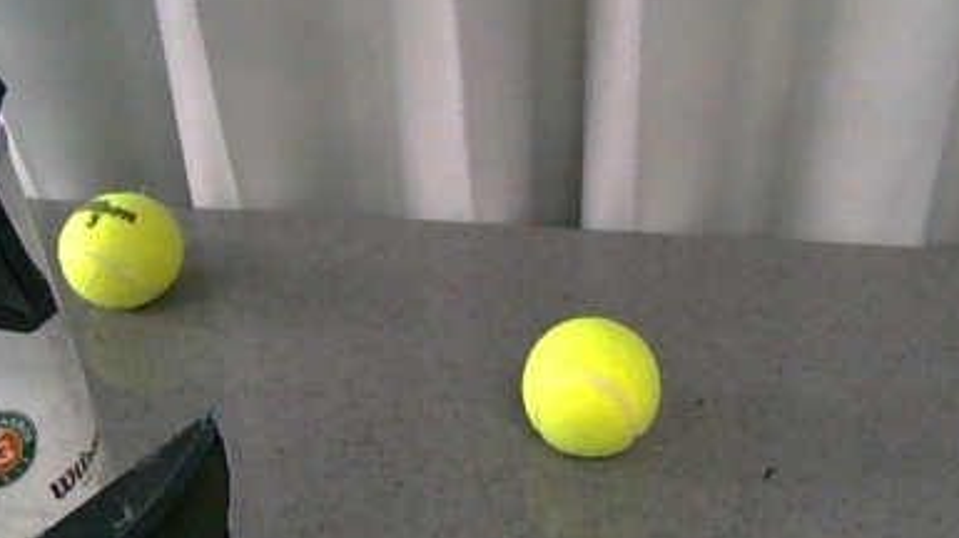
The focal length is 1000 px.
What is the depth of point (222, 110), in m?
0.67
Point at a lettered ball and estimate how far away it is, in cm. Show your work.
Position in the image: (120, 250)
Endpoints: (120, 193), (120, 307)
Apparent span = 307 − 193 = 114 px
Actual span ≈ 6.8 cm
Distance = focal length × actual span ÷ apparent span = 1000 × 6.8 ÷ 114 = 59.6 cm
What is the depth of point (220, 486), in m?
0.10
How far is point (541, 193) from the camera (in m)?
0.72
